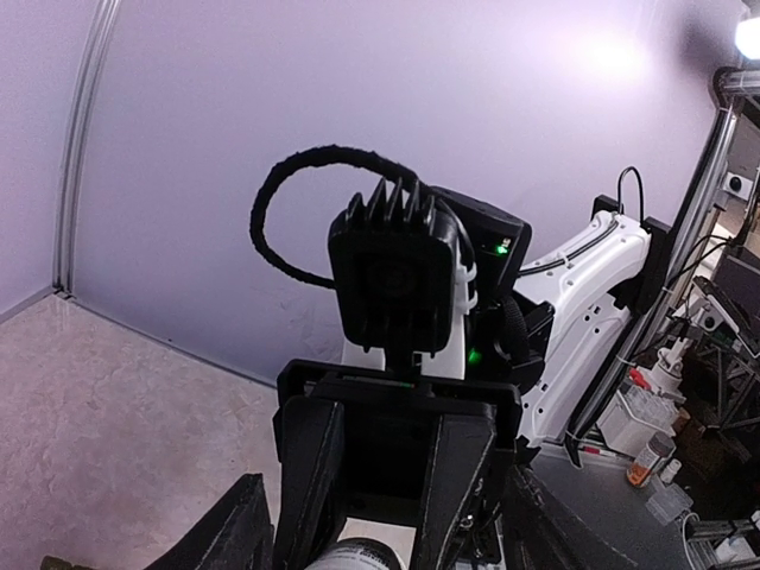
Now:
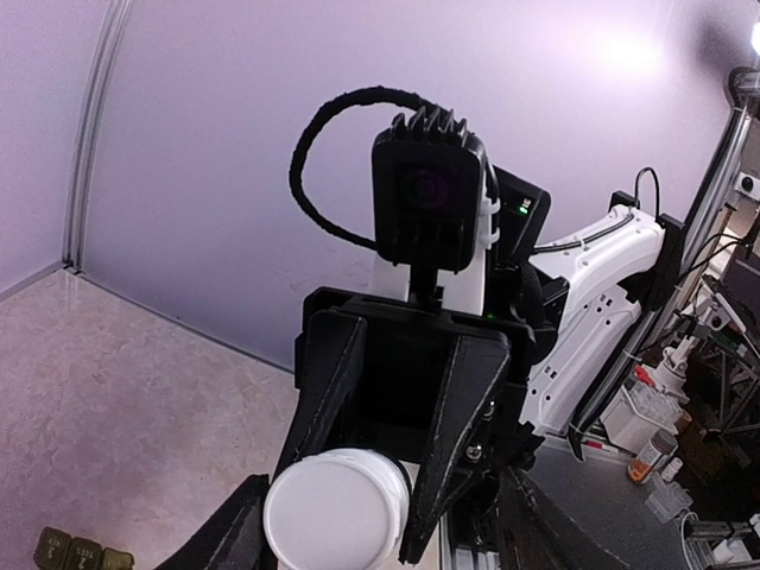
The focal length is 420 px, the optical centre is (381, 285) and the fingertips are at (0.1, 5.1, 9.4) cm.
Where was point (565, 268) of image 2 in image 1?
[550, 291]
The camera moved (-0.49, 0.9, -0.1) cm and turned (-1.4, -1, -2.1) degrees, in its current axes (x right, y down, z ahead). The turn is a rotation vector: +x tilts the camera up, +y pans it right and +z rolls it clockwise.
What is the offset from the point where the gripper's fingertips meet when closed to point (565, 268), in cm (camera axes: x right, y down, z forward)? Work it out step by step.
In image 1: (550, 291)
Lens distortion: too large to triangulate
Estimated depth ≈ 30.9 cm
Right of the camera ≈ 14.5 cm
Down from the camera ≈ -1.3 cm
From the fingertips = (right, down, depth) - fingertips = (14.5, -1.3, 30.9) - (0.1, 5.1, 9.4) = (14.4, -6.4, 21.5) cm
Between the fingers? no
